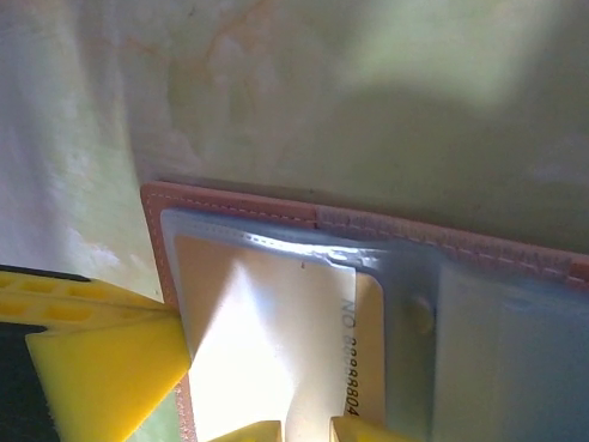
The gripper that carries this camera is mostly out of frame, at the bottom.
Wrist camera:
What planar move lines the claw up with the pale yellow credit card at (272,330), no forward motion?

Go 0.007 m to the left and 0.015 m up.

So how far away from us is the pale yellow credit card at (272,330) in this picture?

Roughly 0.102 m from the viewpoint.

